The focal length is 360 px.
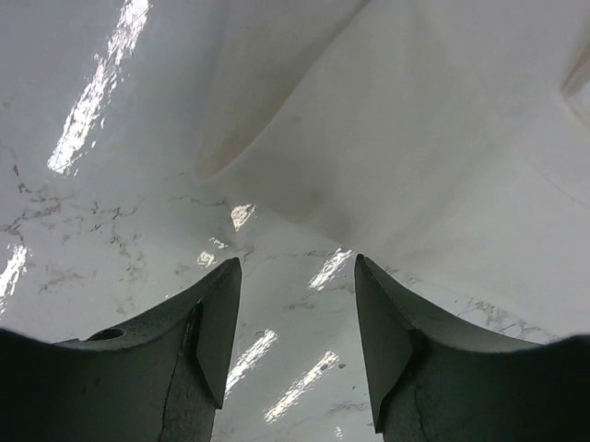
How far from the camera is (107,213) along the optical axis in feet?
0.457

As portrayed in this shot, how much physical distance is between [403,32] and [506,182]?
0.094m

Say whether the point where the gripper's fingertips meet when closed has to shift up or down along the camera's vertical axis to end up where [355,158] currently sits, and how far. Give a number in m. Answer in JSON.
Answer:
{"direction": "up", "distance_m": 0.045}

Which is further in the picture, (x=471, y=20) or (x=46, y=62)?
(x=471, y=20)

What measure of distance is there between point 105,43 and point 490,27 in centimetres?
13.6

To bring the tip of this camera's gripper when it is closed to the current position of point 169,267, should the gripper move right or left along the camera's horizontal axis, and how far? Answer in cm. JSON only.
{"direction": "left", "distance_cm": 5.6}

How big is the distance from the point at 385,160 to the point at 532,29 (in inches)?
2.94

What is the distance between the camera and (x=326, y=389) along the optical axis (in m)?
0.234

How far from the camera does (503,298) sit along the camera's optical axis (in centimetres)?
22.6

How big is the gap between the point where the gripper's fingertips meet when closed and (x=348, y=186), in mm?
42

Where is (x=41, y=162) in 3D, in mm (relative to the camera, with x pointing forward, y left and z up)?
(124, 90, 21)

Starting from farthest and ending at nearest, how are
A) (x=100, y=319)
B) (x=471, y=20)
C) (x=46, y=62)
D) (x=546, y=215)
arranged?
(x=546, y=215) → (x=100, y=319) → (x=471, y=20) → (x=46, y=62)

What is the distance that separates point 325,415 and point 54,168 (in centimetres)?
22.4

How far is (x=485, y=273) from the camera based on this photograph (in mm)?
209

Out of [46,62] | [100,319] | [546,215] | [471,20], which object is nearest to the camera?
[46,62]

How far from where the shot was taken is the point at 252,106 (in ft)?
0.429

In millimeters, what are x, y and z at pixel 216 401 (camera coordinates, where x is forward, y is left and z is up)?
(105, 25, -52)

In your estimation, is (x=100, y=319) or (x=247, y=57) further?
(x=100, y=319)

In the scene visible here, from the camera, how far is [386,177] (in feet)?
0.524

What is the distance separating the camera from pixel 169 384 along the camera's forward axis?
0.069m

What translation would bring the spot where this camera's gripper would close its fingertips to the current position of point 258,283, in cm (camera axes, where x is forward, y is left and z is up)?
(2.5, 1.8, -1.1)

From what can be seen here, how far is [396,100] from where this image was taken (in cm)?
14.2

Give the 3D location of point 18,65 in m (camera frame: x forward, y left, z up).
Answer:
(0.109, 0.086, 0.048)

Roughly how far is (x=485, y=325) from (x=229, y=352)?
0.187 metres

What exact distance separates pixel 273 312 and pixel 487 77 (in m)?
0.145

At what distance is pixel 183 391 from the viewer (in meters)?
0.077
